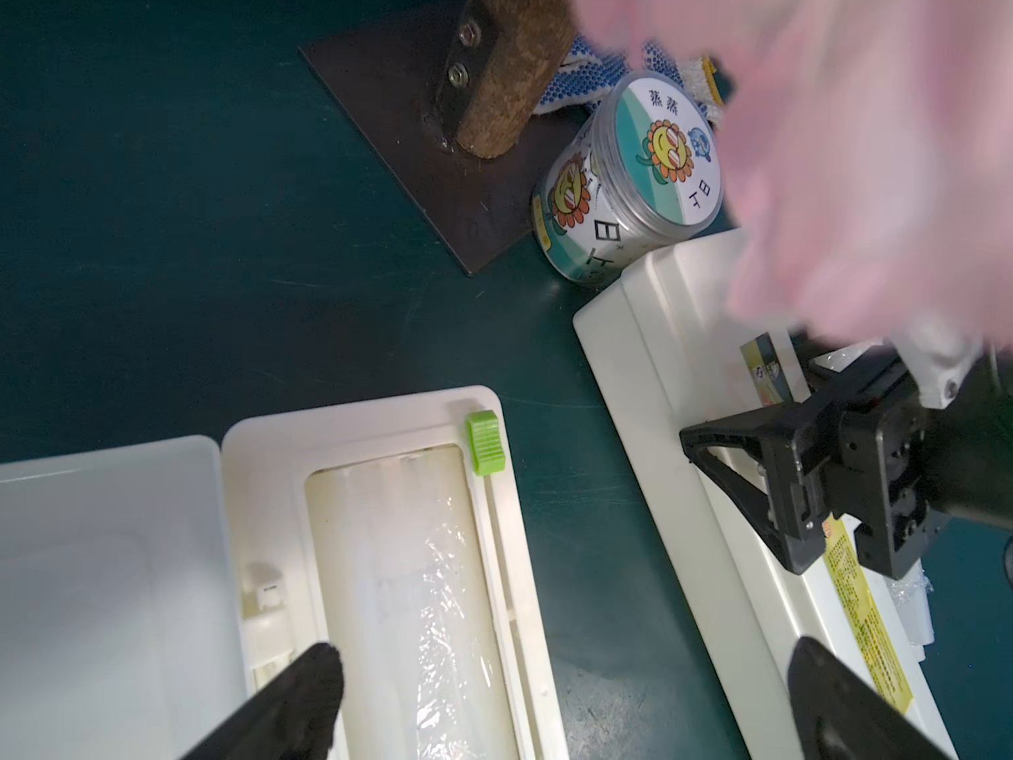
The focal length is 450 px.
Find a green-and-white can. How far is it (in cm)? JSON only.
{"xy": [631, 189], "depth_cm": 21.6}
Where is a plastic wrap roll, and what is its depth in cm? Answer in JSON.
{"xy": [410, 584], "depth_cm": 16.1}
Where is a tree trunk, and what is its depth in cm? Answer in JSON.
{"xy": [507, 56], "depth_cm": 20.8}
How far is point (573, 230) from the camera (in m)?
0.254
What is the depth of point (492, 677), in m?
0.169
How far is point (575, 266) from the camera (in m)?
0.275
